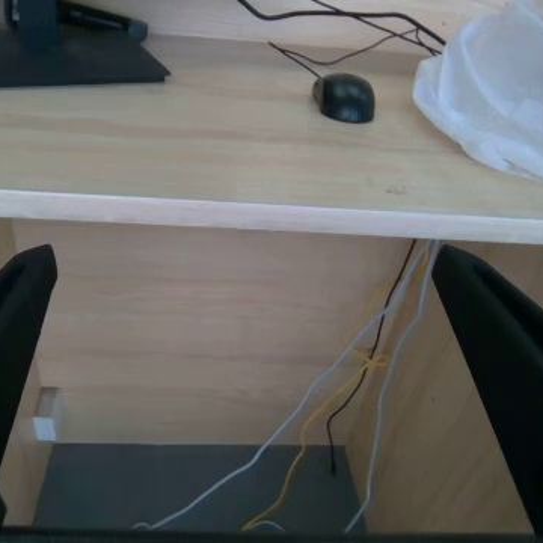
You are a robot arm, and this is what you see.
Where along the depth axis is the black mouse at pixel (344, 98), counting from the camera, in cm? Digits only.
44.9
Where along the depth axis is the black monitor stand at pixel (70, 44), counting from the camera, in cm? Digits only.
53.6
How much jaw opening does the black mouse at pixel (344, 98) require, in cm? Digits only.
5.5
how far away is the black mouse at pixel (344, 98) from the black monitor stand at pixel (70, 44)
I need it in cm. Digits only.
30.5
